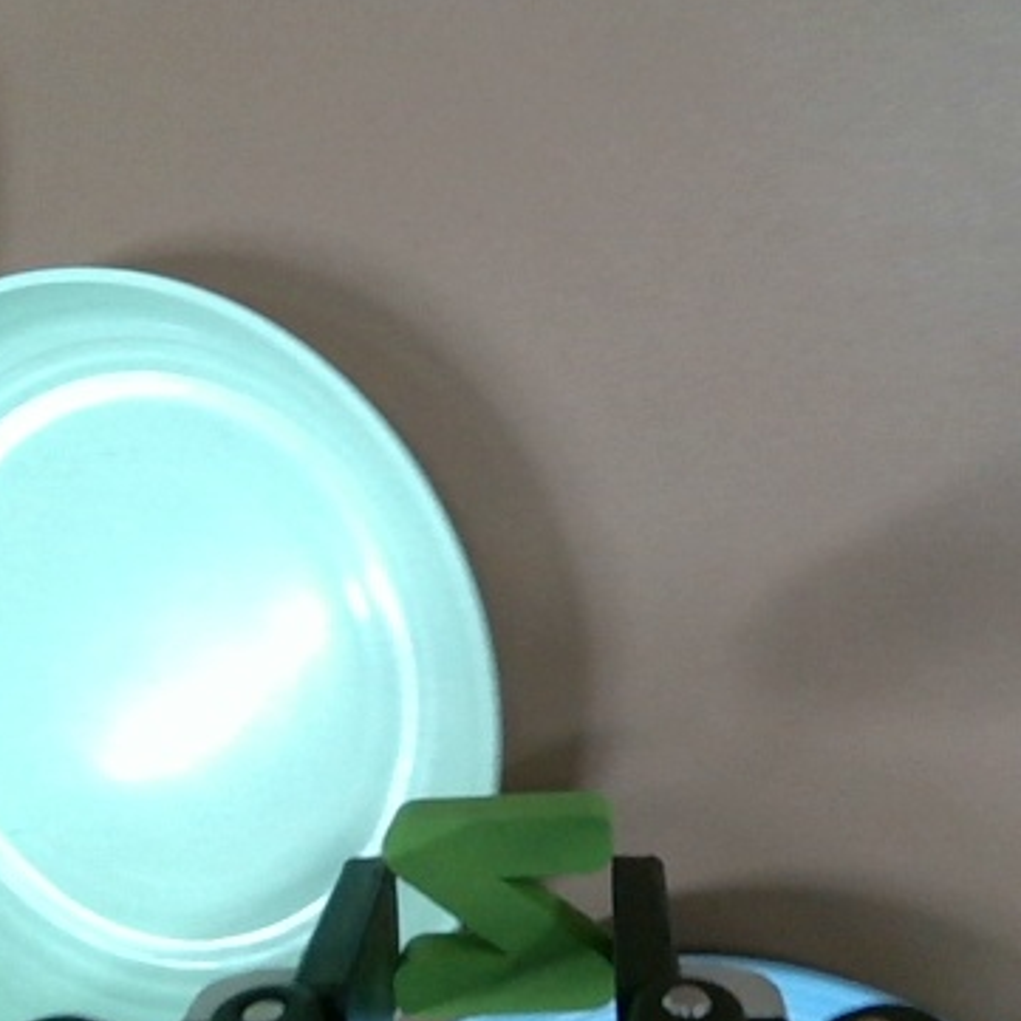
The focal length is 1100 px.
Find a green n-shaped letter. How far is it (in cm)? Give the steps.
Location: (527, 954)
Edge pixels: (495, 799), (508, 1011)
Apparent size = sqrt((508 - 495)^2 + (1011 - 799)^2) = 212 px
True size ≈ 3.0 cm
Distance = focal length * true size / apparent size = 1100 * 3.0 / 212 = 15.6 cm
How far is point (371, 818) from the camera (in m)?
0.26
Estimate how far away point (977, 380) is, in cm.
22.4
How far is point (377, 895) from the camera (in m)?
0.14
